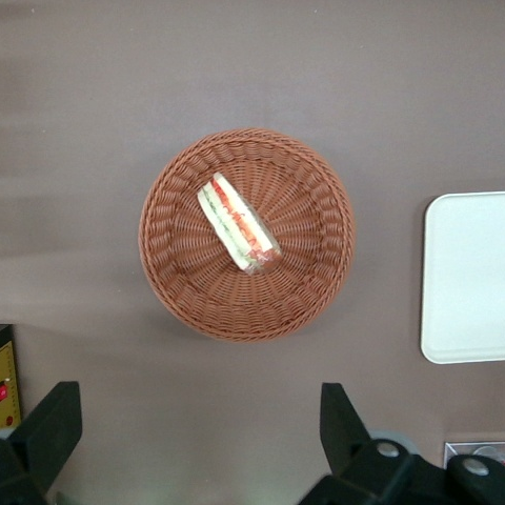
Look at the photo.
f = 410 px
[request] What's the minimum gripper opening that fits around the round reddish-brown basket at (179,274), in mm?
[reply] Best guess: 292 mm.
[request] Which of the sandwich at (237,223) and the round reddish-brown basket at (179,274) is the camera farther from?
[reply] Farther: the round reddish-brown basket
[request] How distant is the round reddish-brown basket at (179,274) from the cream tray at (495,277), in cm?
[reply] That's roughly 48.1 cm.
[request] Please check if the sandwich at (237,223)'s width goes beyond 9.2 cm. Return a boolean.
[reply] False
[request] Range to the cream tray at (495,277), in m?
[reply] 0.622 m or so.
